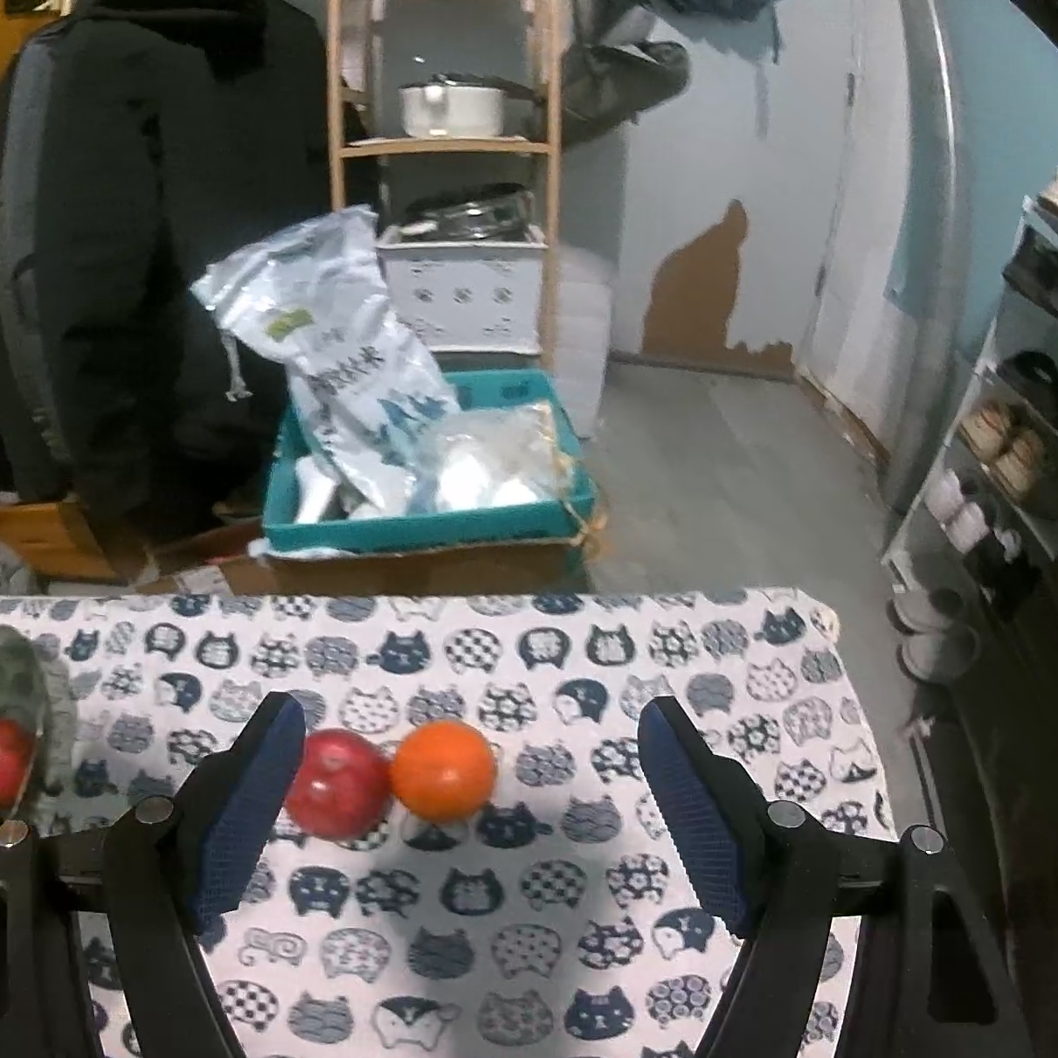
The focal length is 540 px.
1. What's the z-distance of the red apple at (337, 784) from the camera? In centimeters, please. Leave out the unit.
28.4
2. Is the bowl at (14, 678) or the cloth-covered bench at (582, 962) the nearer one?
cloth-covered bench
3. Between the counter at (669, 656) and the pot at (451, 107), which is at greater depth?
pot
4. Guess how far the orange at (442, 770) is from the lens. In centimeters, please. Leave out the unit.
29.8
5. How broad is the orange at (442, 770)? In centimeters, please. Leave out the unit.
6.4
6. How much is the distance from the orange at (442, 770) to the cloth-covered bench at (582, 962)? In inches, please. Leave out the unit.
6.0
